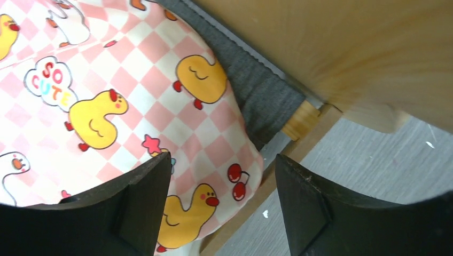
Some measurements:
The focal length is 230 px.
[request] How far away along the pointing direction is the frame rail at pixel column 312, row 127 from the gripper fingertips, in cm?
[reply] 2.3 cm.
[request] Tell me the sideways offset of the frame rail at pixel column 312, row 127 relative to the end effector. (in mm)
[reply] Right 64 mm.
